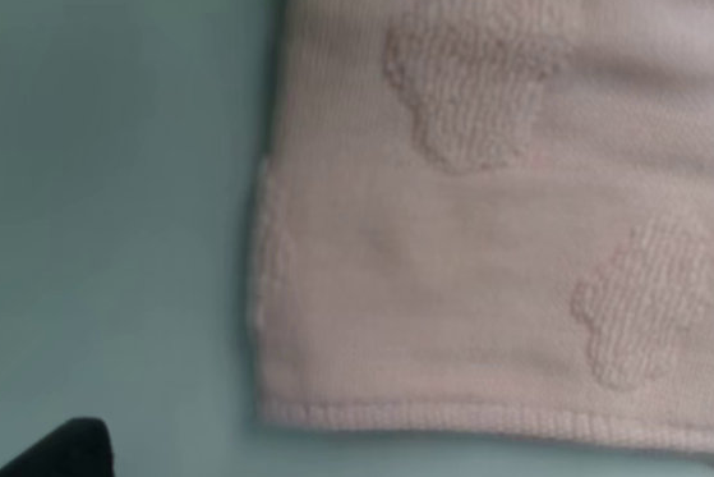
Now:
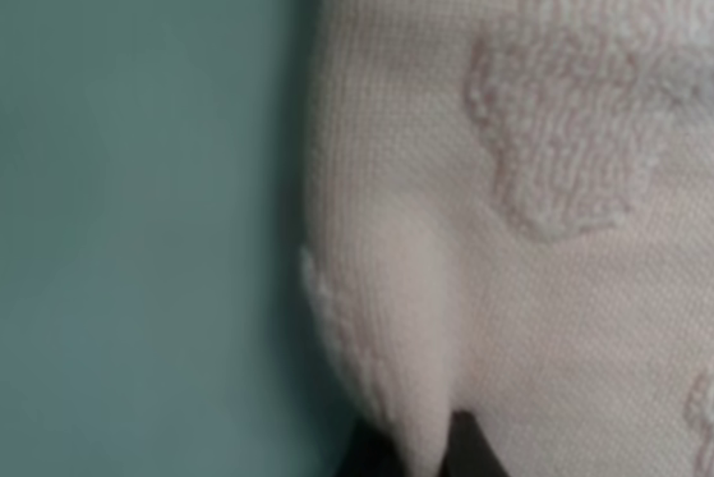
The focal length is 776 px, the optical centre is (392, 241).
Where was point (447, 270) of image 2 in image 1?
[366, 185]
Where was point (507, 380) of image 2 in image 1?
[408, 265]
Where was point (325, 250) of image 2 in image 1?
[281, 165]
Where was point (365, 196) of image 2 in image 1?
[308, 130]
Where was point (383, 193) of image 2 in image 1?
[320, 129]
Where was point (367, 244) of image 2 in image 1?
[308, 162]
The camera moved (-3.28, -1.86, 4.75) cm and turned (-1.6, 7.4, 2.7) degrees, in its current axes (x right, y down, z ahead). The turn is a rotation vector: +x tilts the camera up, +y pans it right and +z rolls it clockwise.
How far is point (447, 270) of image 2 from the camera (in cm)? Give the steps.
In image 1: (366, 185)
Lens distortion: small
Corrected for the turn = (366, 185) rotated by (1.6, -7.4, -2.7) degrees = (261, 166)
Disparity in x = 261 - 447 = -186 px
Pixels from centre = 261 - 392 = -131 px
Depth = (focal length × move right - pixels from centre × move ahead) / disparity = (776 × (-3.28) - (-131) × 4.75) / (-186) = (-2545.28 - (-622.25)) / (-186) = -1923.03 / (-186) = 10.3 cm
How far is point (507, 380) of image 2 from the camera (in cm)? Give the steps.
In image 1: (408, 265)
Lens distortion: small
Corrected for the turn = (408, 265) rotated by (1.6, -7.4, -2.7) degrees = (308, 245)
Disparity in x = 308 - 507 = -199 px
Pixels from centre = 308 - 392 = -84 px
Depth = (focal length × move right - pixels from centre × move ahead) / disparity = (776 × (-3.28) - (-84) × 4.75) / (-199) = (-2545.28 - (-399)) / (-199) = -2146.28 / (-199) = 10.8 cm
